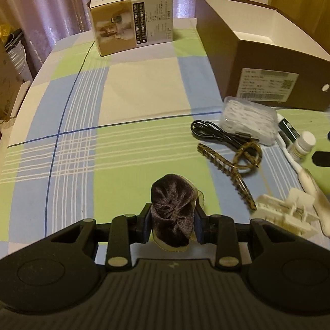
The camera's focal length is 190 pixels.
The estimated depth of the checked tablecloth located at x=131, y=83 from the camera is 322 millimetres.
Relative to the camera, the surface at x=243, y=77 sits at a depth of 237 millimetres.
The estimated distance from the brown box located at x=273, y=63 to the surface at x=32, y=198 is 395 millimetres.
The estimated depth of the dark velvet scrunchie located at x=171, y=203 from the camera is 133 millimetres.
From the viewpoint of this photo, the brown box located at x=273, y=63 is 209 millimetres away.
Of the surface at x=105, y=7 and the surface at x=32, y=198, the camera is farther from the surface at x=105, y=7.
